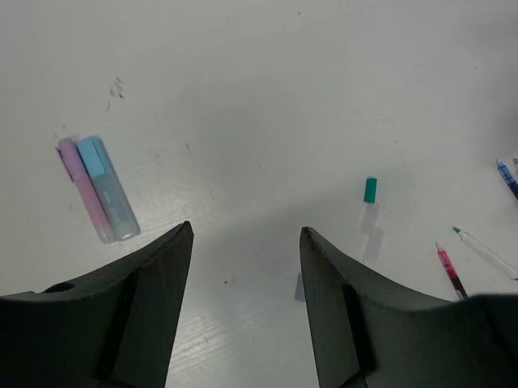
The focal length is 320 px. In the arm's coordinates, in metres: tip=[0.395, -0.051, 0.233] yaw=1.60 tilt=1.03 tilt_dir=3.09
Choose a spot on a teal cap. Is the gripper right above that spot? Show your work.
Teal cap: at (369, 197)
Where the gripper would land: (227, 239)
Offset right in the picture ≈ 0.174 m
Offset up in the picture ≈ 0.054 m
Picture right, in the arm's axes = (cos(yaw), sin(yaw)) = (cos(1.60), sin(1.60)) = (-0.029, 1.000)
Picture up, in the arm's axes = (-sin(yaw), cos(yaw)) = (-1.000, -0.029)
Move = offset right · picture right + offset up · picture up = 0.174 · (-0.029, 1.000) + 0.054 · (-1.000, -0.029) = (-0.059, 0.172) m
New position = tip + move = (0.395, -0.051) + (-0.059, 0.172) = (0.336, 0.121) m
Length of the move = √((-0.059)² + 0.172²) = 0.182 m
Lined up (within 0.02 m)? 0.182 ≥ 0.02, so no
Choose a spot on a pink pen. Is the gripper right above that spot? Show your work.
Pink pen: at (67, 149)
Where the gripper would land: (227, 239)
Offset right in the picture ≈ -0.175 m
Offset up in the picture ≈ 0.091 m
Picture right, in the arm's axes = (cos(yaw), sin(yaw)) = (cos(1.60), sin(1.60)) = (-0.029, 1.000)
Picture up, in the arm's axes = (-sin(yaw), cos(yaw)) = (-1.000, -0.029)
Move = offset right · picture right + offset up · picture up = -0.175 · (-0.029, 1.000) + 0.091 · (-1.000, -0.029) = (-0.086, -0.178) m
New position = tip + move = (0.395, -0.051) + (-0.086, -0.178) = (0.309, -0.229) m
Length of the move = √((-0.086)² + (-0.178)²) = 0.198 m
Lined up (within 0.02 m)? 0.198 ≥ 0.02, so no
